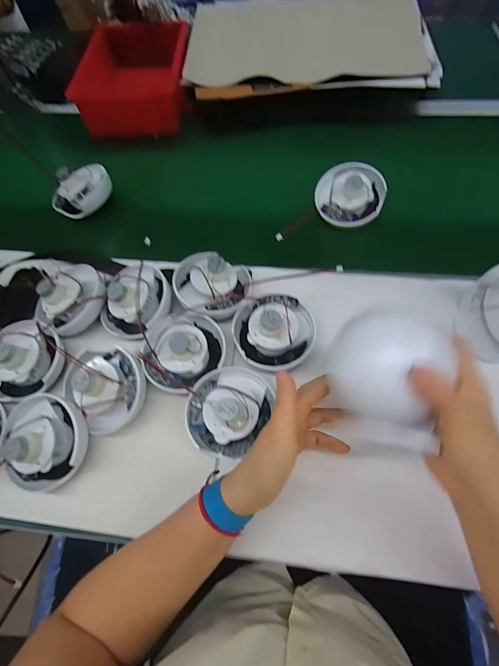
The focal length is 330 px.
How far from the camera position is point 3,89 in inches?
26.99

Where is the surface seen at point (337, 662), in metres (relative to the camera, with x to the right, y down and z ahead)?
(0.064, 0.238, 0.240)

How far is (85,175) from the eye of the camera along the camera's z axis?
0.56m

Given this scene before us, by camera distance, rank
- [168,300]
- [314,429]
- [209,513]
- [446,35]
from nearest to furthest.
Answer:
[209,513] → [314,429] → [168,300] → [446,35]

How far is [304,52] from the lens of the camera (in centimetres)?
67.8

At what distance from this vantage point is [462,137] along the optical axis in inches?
27.46

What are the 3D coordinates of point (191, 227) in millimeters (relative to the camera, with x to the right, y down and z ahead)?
(-129, -234, 735)

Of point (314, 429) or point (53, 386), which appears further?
point (53, 386)

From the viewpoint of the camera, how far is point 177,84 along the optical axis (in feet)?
2.11

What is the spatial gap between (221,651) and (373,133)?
0.90m

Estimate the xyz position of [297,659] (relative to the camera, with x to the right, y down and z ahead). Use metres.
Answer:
(0.034, 0.235, 0.238)

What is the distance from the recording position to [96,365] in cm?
40.1

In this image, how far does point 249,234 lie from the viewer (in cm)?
81.3

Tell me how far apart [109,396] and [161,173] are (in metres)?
0.49

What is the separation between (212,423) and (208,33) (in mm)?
717

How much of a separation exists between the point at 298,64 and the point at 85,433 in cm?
78.8

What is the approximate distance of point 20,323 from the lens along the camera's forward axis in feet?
1.49

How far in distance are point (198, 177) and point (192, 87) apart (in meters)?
0.16

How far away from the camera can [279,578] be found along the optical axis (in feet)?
1.34

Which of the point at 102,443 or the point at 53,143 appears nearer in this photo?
the point at 102,443

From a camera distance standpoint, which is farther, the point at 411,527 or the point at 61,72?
the point at 61,72

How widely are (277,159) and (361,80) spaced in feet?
0.71

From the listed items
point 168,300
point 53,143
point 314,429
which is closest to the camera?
point 314,429
